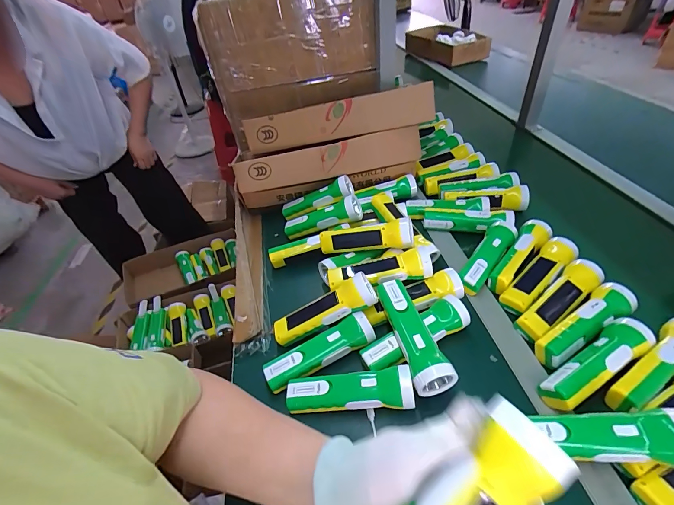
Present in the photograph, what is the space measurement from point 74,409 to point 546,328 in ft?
1.76

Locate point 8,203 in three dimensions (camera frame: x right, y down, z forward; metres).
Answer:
(-2.001, -0.299, 2.064)

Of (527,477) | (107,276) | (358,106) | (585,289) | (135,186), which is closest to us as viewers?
(527,477)

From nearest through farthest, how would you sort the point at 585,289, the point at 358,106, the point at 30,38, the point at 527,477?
the point at 527,477
the point at 585,289
the point at 358,106
the point at 30,38

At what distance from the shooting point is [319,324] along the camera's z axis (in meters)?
0.52

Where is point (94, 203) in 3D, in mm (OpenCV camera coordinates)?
(-865, -174, 1208)

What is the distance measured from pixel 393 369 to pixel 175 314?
0.88 m

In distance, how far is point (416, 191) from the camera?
2.577 ft

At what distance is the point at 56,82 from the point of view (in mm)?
888

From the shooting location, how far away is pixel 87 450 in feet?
0.67

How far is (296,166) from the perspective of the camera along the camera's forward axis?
0.72 metres

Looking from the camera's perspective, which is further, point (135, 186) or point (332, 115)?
point (135, 186)

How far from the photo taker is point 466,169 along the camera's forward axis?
2.632ft

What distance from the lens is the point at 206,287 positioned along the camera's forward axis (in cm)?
115.8

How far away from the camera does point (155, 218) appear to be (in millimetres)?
1409

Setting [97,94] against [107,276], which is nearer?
[97,94]

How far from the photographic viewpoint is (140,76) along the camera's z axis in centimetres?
104.9

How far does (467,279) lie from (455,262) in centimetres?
19.1

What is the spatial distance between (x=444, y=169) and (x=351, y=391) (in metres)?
0.59

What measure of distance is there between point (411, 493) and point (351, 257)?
429 millimetres

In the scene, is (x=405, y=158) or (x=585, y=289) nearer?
(x=585, y=289)

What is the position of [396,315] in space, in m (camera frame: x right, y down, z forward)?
(0.084, 0.090, 0.480)

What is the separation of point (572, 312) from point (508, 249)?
0.494ft
